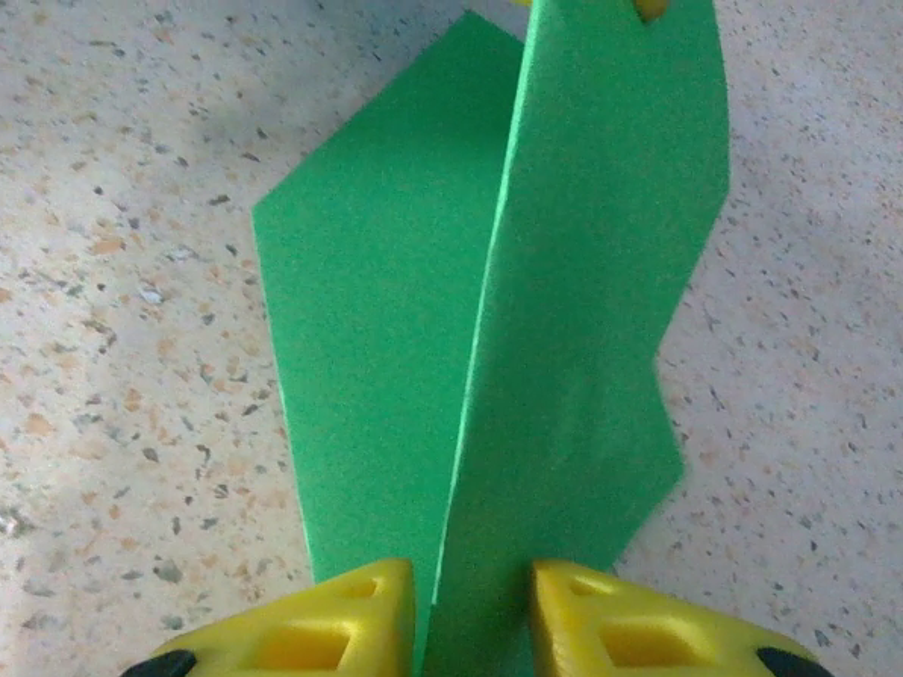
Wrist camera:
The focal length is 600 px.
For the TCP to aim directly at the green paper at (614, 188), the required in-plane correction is 0.023 m right and 0.056 m up.
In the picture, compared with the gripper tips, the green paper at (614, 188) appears higher.
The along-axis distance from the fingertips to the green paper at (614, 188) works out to 0.032 m.
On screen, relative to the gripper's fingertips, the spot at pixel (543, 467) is higher.
